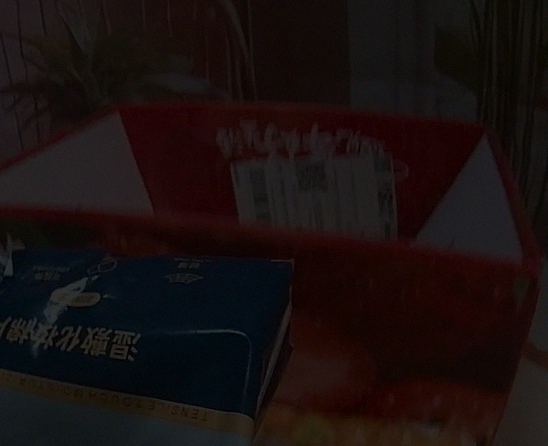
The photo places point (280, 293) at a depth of 6.4in.
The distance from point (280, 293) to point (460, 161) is 11.4in.
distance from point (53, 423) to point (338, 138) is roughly 13.1in
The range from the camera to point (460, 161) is 16.0in.
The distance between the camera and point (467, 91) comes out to 22.9in.
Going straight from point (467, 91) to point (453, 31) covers 2.6in.
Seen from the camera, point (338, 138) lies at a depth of 16.8in.
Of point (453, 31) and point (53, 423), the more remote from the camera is point (453, 31).
